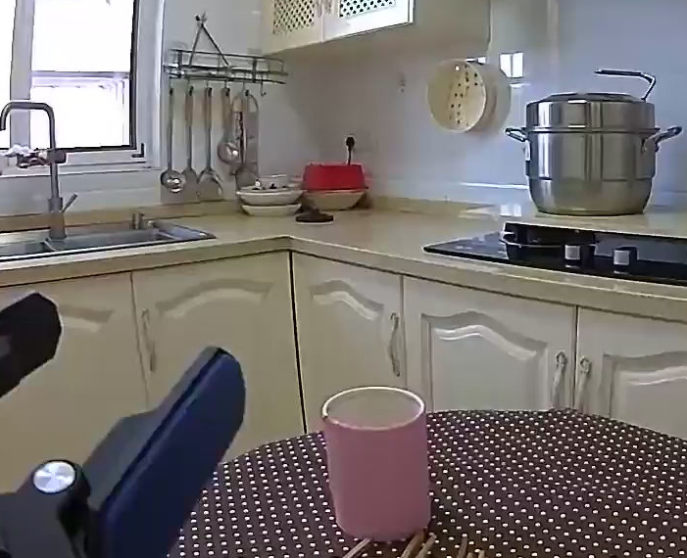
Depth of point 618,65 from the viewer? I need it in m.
1.328 m.
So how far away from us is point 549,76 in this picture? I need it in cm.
149.8 cm.
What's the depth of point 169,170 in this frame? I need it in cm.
187.7 cm.
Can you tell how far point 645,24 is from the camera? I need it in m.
1.249 m.
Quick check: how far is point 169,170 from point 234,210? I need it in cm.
27.1 cm.
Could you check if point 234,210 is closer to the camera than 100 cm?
No.
